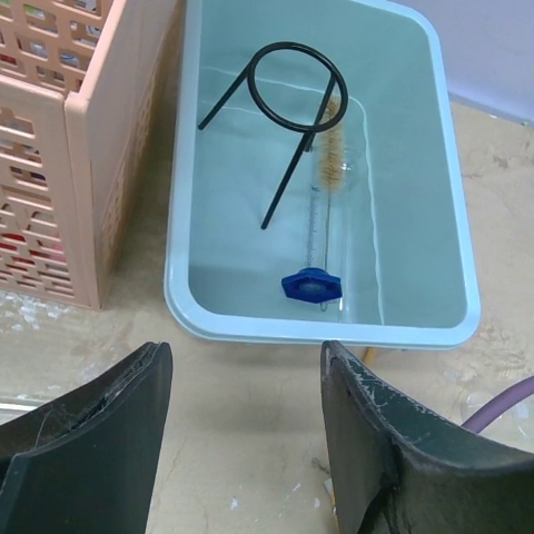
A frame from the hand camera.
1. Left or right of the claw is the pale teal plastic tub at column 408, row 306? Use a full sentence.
The side of the gripper that the pale teal plastic tub is on is the right.
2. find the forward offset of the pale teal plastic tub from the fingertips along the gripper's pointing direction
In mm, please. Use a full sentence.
Counting only the direction the gripper points, the pale teal plastic tub is ahead of the jaw tips by 162 mm.
